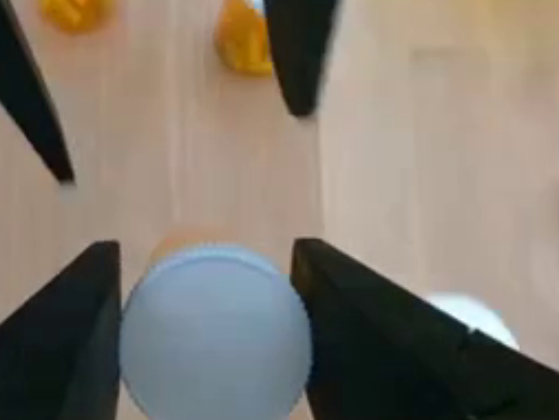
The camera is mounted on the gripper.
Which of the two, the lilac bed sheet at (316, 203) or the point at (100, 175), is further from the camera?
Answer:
This image doesn't seem to have a lilac bed sheet in it.
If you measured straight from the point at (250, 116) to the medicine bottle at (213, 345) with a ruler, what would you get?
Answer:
Close to 9.8 inches.
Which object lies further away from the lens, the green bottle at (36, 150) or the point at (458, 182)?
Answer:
I'd need a view that shows the green bottle, and this one doesn't.
